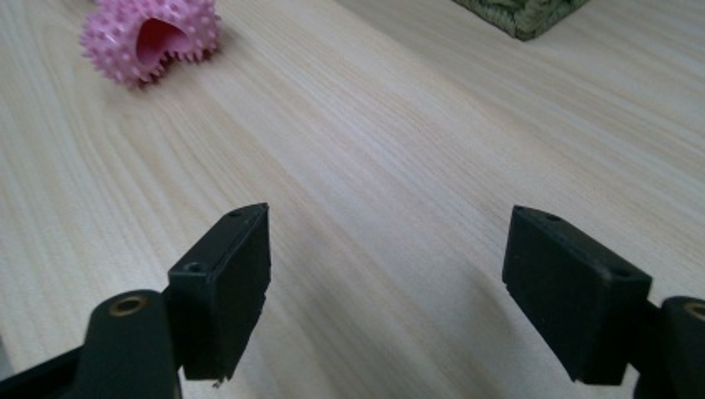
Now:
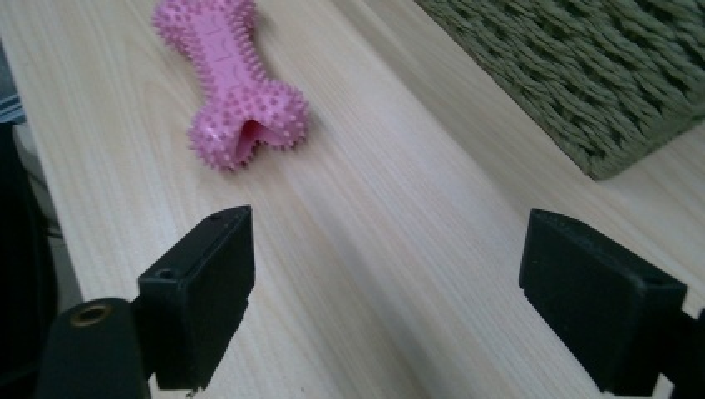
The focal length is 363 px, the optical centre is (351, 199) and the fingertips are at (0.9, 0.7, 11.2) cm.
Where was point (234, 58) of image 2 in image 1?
out of view
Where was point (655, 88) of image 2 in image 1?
out of view
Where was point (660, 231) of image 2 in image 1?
[597, 75]
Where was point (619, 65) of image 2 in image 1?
out of view
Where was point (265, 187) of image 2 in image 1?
[181, 99]
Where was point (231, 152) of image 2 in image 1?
[131, 51]
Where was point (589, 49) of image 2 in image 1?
out of view
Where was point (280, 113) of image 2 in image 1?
[179, 5]
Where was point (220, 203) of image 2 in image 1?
[130, 122]
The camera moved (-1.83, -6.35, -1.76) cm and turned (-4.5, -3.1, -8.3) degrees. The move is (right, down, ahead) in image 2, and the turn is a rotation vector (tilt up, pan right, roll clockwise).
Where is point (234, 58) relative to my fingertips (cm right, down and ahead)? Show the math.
Same point in image 1: out of view, so can't triangulate
Estimated depth ≈ 18.0 cm
Right of the camera = (x − centre x) × depth / focal length = (234 − 351) × 18.0 / 363 = -5.8 cm
Down from the camera = (y − centre y) × depth / focal length = (58 − 199) × 18.0 / 363 = -7.0 cm
Offset = (right, down, depth) − fingertips = (-5.8, -7.0, 18.0) − (0.9, 0.7, 11.2) = (-6.7, -7.7, 6.8) cm
If I closed now, would that point be between the fingertips? no
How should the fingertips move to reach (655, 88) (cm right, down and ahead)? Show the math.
Same point in image 1: out of view, so can't triangulate
Estimated depth ≈ 12.8 cm
Right of the camera = (x − centre x) × depth / focal length = (655 − 351) × 12.8 / 363 = 10.7 cm
Down from the camera = (y − centre y) × depth / focal length = (88 − 199) × 12.8 / 363 = -3.9 cm
Offset = (right, down, depth) − fingertips = (10.7, -3.9, 12.8) − (0.9, 0.7, 11.2) = (9.8, -4.6, 1.6) cm
If I closed now, would that point be between the fingertips? no
